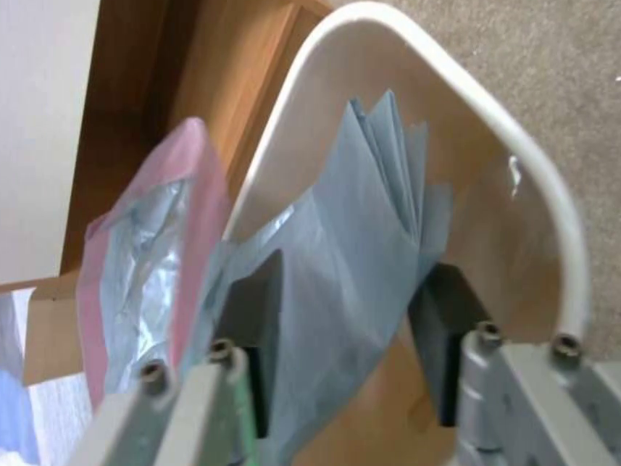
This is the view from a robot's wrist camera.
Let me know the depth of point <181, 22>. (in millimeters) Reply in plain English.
In camera coordinates, point <181, 22> has a depth of 637 mm.

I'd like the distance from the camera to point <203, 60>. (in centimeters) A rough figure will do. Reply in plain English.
Point <203, 60> has a depth from the camera of 60 cm.

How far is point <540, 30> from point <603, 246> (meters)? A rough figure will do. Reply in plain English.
Point <540, 30> and point <603, 246> sit about 0.16 m from each other.

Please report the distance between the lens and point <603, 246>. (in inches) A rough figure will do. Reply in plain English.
From the lens, point <603, 246> is about 12 in away.

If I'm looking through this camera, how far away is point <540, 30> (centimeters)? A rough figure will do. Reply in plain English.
Looking through the camera, point <540, 30> is about 33 cm away.

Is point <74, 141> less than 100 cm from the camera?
Yes.

